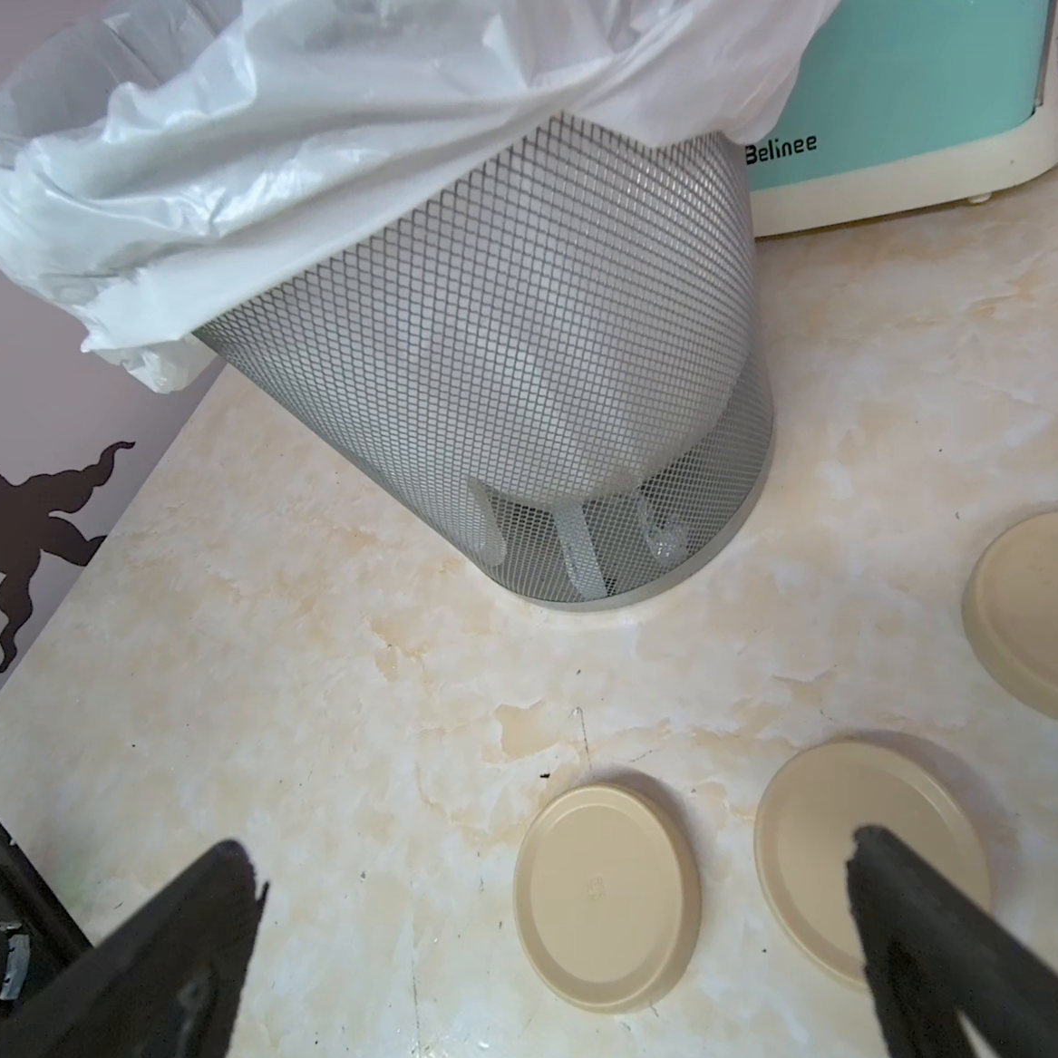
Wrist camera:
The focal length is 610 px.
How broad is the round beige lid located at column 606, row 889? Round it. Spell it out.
Nine centimetres
